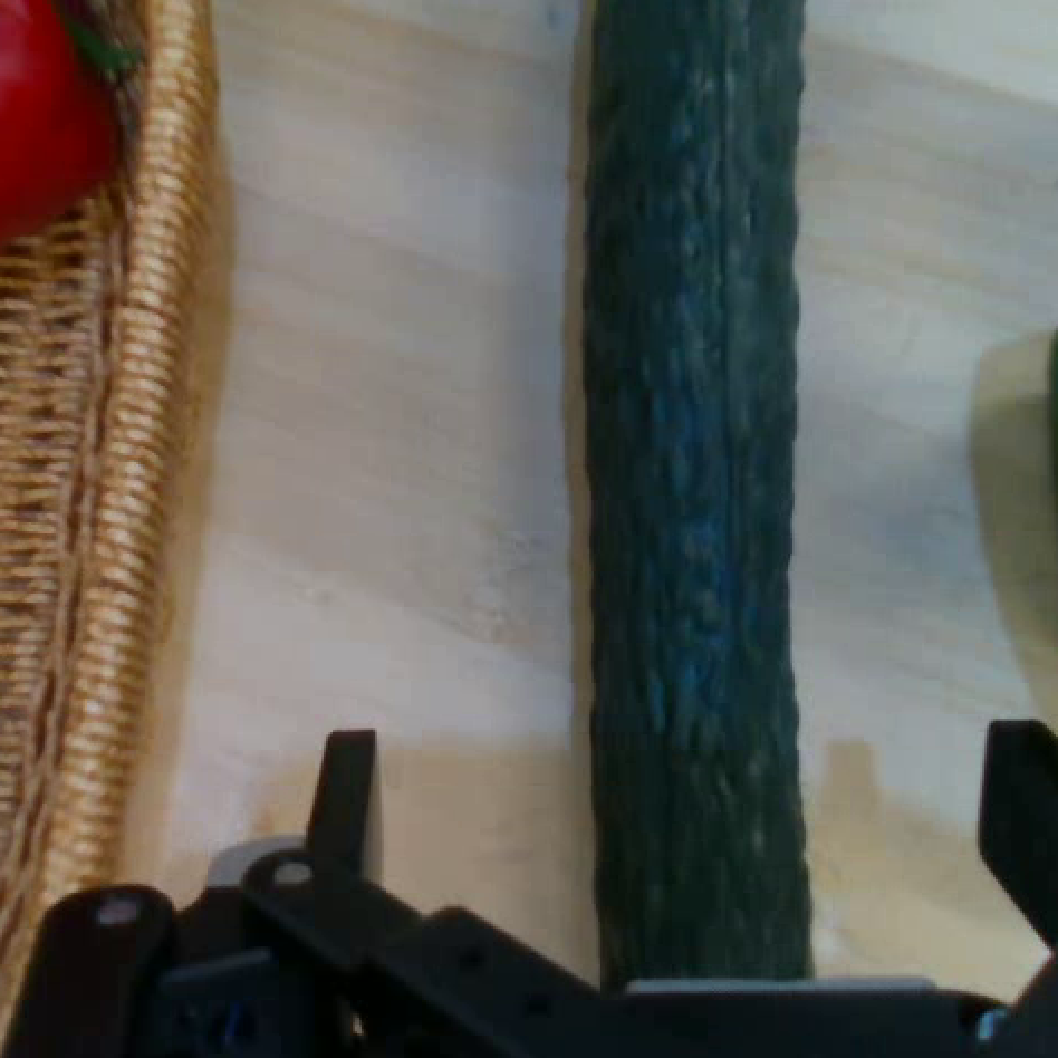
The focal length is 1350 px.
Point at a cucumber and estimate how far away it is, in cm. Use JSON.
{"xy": [697, 79], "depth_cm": 24.3}
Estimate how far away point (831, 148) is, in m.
0.28
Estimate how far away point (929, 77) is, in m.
0.28
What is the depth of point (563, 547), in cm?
27.1
